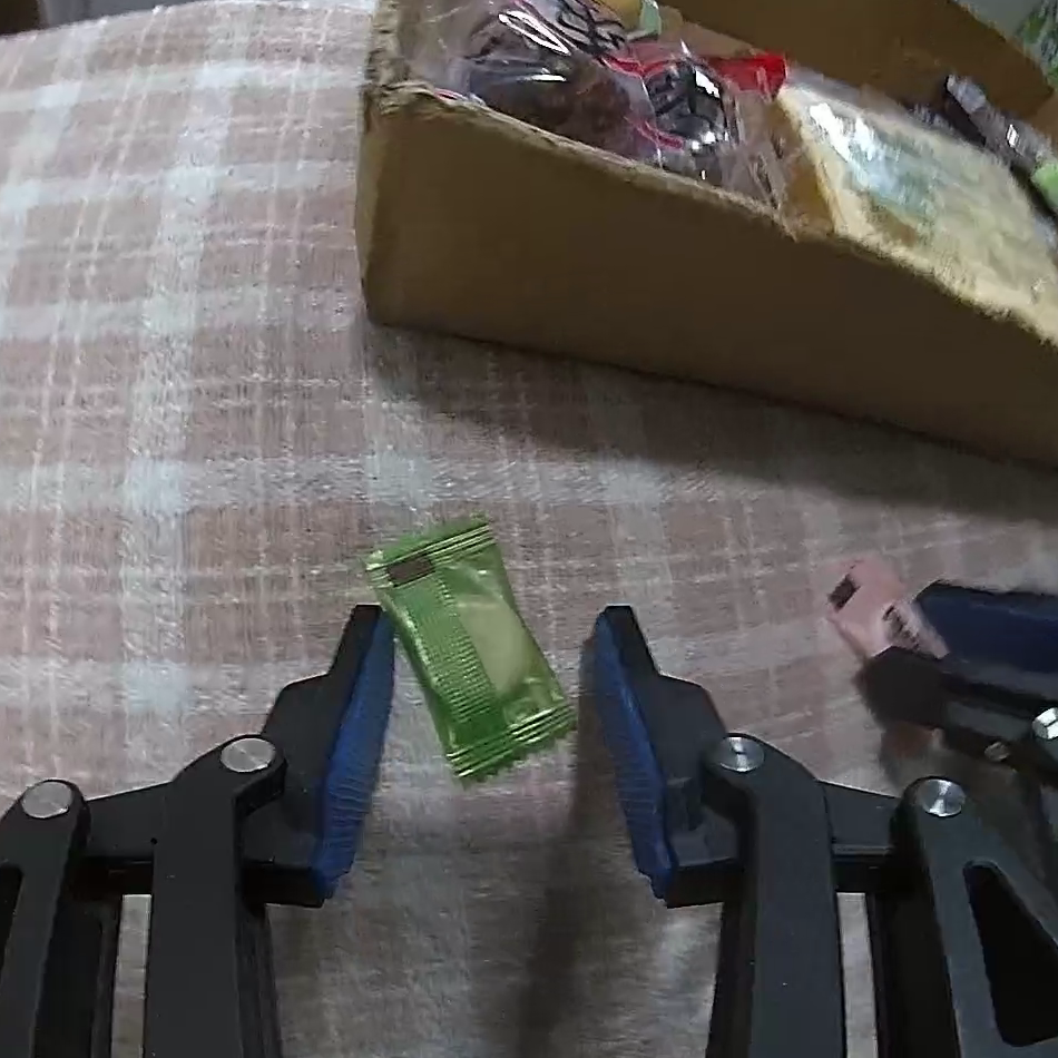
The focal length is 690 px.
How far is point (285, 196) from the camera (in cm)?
14.6
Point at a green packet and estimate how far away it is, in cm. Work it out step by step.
Location: (497, 701)
Edge pixels: (419, 533), (520, 757)
Size in pixels = sqrt((520 - 419)^2 + (757 - 533)^2) = 246 px
Actual size ≈ 4.5 cm
Depth = focal length * actual size / size in pixels = 690 * 4.5 / 246 = 12.6 cm
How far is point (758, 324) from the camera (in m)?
0.12
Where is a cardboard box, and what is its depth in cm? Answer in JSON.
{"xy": [497, 228], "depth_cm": 10.3}
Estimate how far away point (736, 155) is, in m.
0.13
